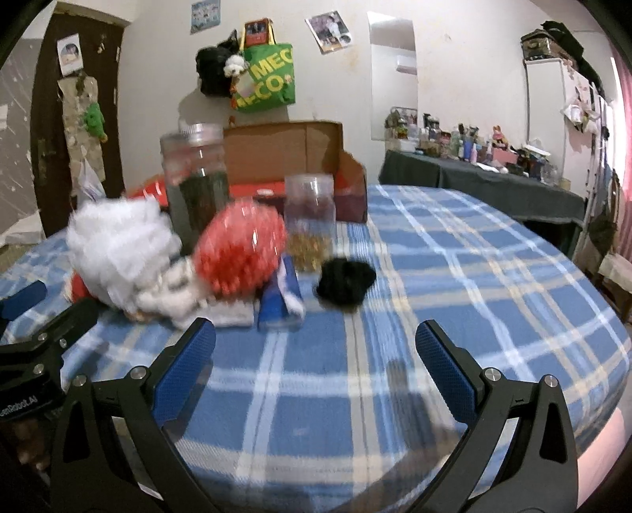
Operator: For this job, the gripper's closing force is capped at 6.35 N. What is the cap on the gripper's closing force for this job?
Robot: The closing force is capped at 6.35 N.
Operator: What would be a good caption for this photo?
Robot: A robot gripper hovers over a cluttered table with a blue plaid cloth.
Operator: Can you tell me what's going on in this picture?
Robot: A robot gripper with blue-padded jaws reaches over a table with a plaid cloth, where jars, an open box and fluffy bundles are gathered in a room with pictures and a mirror on the wall.
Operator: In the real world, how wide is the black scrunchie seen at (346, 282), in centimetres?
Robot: About 3.6 centimetres
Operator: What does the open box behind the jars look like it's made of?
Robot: It looks like it's made of cardboard.
